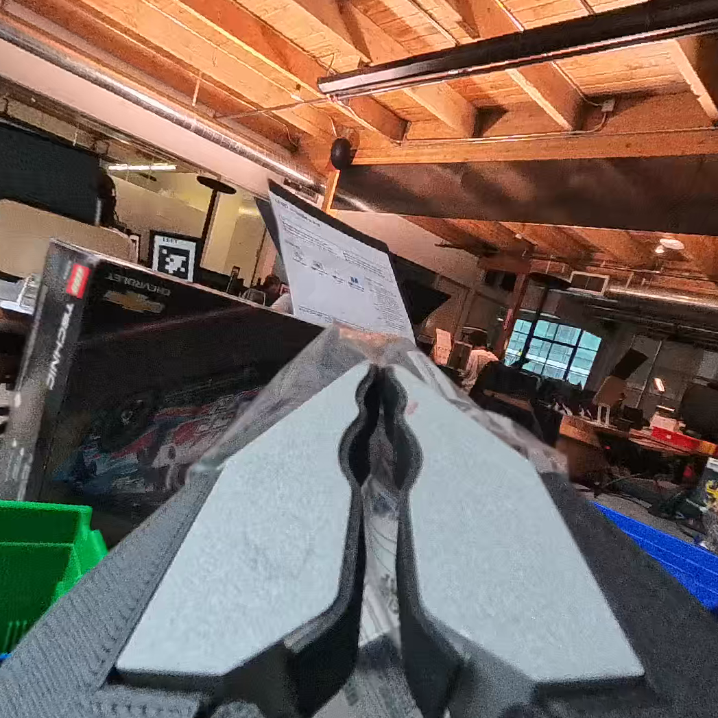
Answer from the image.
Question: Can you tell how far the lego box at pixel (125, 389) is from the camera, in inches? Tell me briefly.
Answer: The lego box at pixel (125, 389) appears at a camera distance of 16.0 in.

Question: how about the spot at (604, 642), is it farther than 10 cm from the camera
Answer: no

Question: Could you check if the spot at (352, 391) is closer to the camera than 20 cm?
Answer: yes

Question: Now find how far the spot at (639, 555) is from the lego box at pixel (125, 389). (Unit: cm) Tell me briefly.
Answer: Between the lego box at pixel (125, 389) and the spot at (639, 555), the distance is 39.2 cm.

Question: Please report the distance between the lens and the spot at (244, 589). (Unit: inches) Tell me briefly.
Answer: The z-distance from the camera to the spot at (244, 589) is 2.8 in.

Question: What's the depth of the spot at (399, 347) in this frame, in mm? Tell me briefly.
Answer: The spot at (399, 347) is at a depth of 153 mm.

